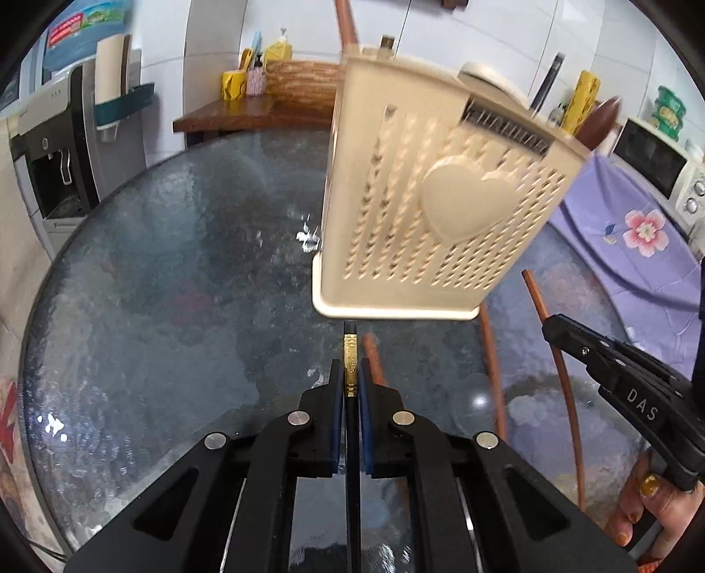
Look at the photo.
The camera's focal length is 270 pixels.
Operator: How much distance lies between the surface at column 479, row 110 and the surface at column 161, row 280, point to point?
A: 76 millimeters B: 230 millimeters C: 132 millimeters D: 402 millimeters
Robot: B
Operator: Please tell me the depth of the surface at column 245, row 388 as seen from the camera.
A: 140 millimeters B: 66 millimeters
Robot: A
Operator: How do the surface at column 483, row 123 and the surface at column 184, row 270 compare, which is closer to the camera?
A: the surface at column 184, row 270 B: the surface at column 483, row 123
Robot: B
Operator: Compute the norm of the vector from the surface at column 184, row 270 to the surface at column 480, row 124.
A: 113 millimeters B: 417 millimeters C: 217 millimeters D: 59 millimeters
Robot: C
Operator: Quick one: the surface at column 480, row 124 nearer the lens than the surface at column 161, row 280?
A: No B: Yes
Robot: B
